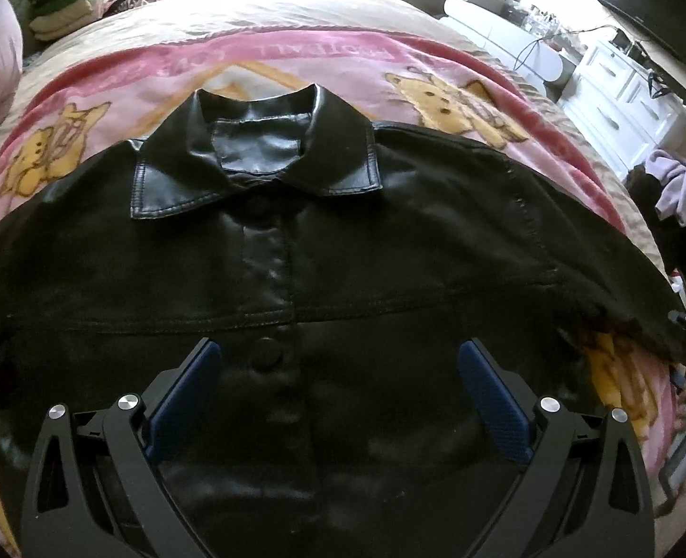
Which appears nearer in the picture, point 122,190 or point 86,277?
point 86,277

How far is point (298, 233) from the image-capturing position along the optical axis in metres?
0.189

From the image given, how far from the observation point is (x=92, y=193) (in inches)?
6.38

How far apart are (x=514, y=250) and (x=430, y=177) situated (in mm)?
88

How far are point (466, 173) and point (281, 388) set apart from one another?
218mm

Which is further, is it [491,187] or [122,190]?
[491,187]

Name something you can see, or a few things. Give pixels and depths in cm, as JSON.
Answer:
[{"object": "pink cartoon blanket", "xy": [290, 59], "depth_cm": 33.1}, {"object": "button", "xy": [271, 353], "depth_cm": 15.0}, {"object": "black leather jacket", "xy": [329, 254], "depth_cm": 18.6}]

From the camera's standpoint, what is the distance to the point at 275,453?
0.413ft

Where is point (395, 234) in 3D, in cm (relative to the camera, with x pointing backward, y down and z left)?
(-19.8, -3.0, -3.6)

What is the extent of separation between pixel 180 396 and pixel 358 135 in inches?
8.60

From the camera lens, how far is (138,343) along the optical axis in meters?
0.139

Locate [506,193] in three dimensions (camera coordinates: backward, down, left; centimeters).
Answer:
(-21.7, -7.2, -14.3)

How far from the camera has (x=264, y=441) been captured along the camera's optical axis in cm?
12.8

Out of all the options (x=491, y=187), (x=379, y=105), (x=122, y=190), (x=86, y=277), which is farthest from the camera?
(x=379, y=105)

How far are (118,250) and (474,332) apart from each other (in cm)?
24.6

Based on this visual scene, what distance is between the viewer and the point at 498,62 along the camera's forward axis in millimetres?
555

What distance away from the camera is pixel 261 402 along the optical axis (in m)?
0.138

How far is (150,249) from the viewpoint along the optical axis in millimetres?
165
